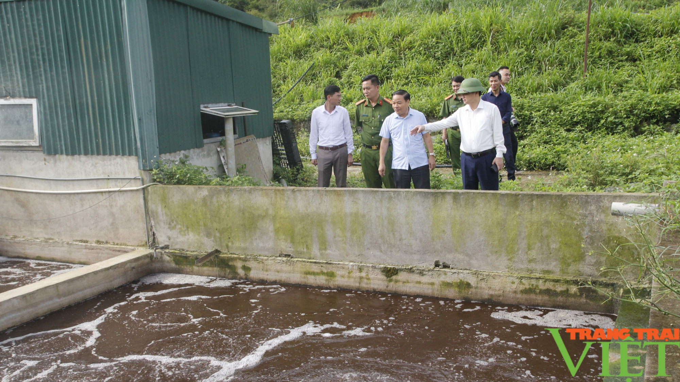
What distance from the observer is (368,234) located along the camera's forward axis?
189 inches

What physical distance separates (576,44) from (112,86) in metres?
11.3

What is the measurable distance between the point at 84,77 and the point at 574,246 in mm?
5758

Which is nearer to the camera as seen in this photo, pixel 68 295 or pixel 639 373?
pixel 639 373

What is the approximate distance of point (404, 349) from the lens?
375cm

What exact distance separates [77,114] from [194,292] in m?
2.77

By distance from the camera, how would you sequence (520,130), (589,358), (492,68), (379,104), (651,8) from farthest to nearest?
(651,8) → (492,68) → (520,130) → (379,104) → (589,358)

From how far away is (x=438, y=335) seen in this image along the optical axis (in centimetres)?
394

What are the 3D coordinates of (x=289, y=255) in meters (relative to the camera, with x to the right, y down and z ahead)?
(-0.55, 0.71, 5.13)

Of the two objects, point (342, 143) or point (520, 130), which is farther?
point (520, 130)

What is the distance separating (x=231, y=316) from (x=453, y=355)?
2095mm

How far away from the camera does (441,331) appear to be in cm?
399

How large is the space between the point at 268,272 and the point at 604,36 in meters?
11.5

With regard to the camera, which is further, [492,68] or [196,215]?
[492,68]

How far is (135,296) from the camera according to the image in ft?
16.6

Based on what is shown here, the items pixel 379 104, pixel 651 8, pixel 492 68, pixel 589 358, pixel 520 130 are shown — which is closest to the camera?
pixel 589 358

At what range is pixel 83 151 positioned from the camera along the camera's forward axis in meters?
5.86

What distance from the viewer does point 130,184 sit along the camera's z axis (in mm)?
5703

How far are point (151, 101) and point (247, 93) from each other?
235 cm

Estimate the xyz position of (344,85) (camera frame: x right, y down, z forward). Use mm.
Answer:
(136, -3137, 13828)

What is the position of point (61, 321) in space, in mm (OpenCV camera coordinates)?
(-2701, 1267, 4539)

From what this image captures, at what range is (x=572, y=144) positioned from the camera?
8992mm

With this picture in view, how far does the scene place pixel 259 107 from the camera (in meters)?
8.20
